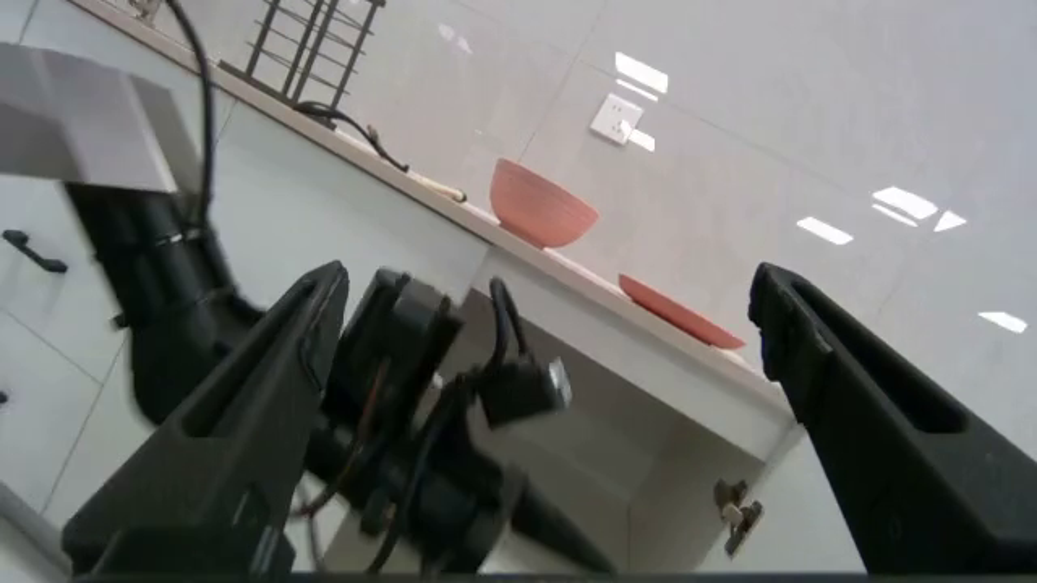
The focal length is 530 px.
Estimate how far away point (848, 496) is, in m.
0.087
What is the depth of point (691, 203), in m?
1.112
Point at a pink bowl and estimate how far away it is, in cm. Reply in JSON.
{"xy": [541, 212], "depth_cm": 61.2}
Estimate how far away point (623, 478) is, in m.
1.009
